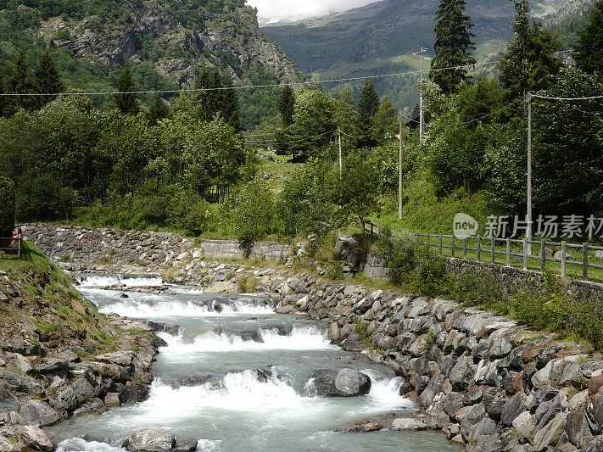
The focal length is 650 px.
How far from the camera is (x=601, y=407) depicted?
48.5ft

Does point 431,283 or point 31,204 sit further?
point 31,204

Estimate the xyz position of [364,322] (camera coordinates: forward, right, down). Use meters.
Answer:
(33.28, 3.20, 4.94)

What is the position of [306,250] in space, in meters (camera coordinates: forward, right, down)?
(44.91, 0.35, 1.70)

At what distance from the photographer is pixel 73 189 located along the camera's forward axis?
2636 inches

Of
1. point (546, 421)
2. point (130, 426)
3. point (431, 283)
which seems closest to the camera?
point (546, 421)

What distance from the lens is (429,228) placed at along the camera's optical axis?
4793cm

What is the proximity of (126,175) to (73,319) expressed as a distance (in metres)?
43.8

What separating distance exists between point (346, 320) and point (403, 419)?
14.1m

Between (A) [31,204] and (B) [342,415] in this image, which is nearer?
(B) [342,415]

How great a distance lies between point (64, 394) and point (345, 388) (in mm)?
9913

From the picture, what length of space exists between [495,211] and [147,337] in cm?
2381

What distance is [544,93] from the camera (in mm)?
38803

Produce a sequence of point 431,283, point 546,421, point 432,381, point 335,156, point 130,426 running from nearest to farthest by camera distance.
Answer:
point 546,421, point 130,426, point 432,381, point 431,283, point 335,156

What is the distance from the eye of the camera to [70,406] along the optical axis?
2052 centimetres

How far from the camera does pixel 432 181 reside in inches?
2115

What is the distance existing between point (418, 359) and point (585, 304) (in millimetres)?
8362

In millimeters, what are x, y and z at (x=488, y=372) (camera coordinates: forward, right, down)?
(20934, 6021, 4714)

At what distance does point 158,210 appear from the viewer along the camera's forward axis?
61.9 meters

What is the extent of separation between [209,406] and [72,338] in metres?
6.24

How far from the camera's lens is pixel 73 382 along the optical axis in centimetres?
2133

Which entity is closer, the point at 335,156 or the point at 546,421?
the point at 546,421

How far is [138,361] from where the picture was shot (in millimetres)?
25551
